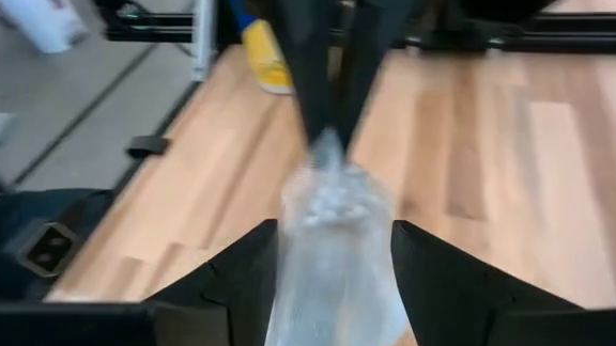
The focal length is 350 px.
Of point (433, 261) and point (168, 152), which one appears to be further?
point (168, 152)

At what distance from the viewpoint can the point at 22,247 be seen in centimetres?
31.3

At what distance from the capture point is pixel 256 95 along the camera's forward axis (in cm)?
49.7

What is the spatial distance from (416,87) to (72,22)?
2928 millimetres

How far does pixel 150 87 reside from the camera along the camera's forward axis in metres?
2.053

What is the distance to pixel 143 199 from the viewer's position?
0.400 metres

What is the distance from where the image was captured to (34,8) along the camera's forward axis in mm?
2264

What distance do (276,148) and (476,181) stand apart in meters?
0.225

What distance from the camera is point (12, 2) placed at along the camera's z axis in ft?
7.206

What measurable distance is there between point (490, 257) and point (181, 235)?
0.299 metres

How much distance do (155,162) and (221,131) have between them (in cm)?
9.2

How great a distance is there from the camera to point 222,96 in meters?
0.506

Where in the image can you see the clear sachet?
[329,153]

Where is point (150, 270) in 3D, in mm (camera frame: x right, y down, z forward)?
(-157, 97, 340)

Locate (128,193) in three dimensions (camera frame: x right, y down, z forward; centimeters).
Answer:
(-21.4, 2.5, 40.8)

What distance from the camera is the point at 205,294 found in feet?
0.201

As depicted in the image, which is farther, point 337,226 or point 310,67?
point 337,226

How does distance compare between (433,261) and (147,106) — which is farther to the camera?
(147,106)
